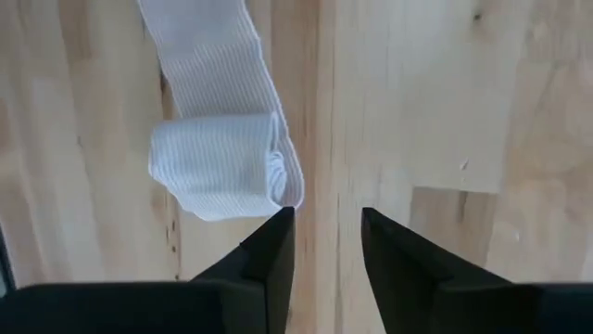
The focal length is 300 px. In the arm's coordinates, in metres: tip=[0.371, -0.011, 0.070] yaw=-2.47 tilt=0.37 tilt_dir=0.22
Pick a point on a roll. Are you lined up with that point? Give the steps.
Roll: at (222, 167)
Where the gripper would land: (361, 174)
Offset right in the image ≈ -0.075 m
Offset up in the image ≈ 0.006 m
Image right, in the arm's axes = (cos(yaw), sin(yaw)) = (cos(-2.47), sin(-2.47)) = (-0.783, -0.622)
Image up, in the arm's axes = (-sin(yaw), cos(yaw)) = (0.622, -0.783)
Move = offset right × image right + offset up × image up = -0.075 × (-0.783, -0.622) + 0.006 × (0.622, -0.783) = (0.062, 0.042) m
Target = tip + move = (0.371, -0.011) + (0.062, 0.042) = (0.433, 0.031) m
Length of the move = √(0.062² + 0.042²) = 0.075 m
Lined up (within 0.02 m)? 0.075 ≥ 0.02, so no
